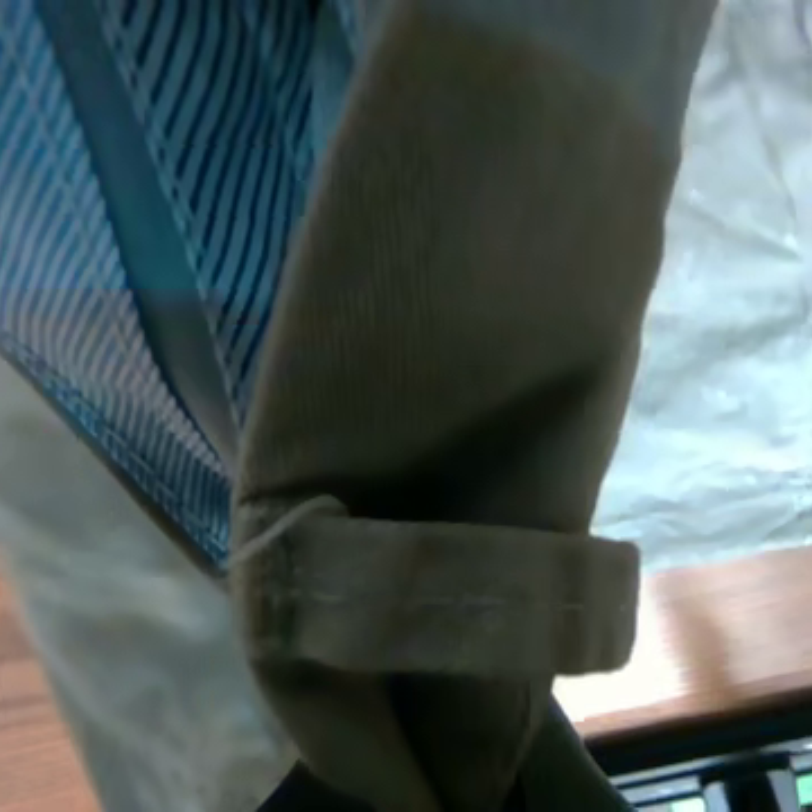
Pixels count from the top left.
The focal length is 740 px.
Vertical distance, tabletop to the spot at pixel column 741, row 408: 0.00 metres
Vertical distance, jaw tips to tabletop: 0.17 metres
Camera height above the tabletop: 0.23 metres
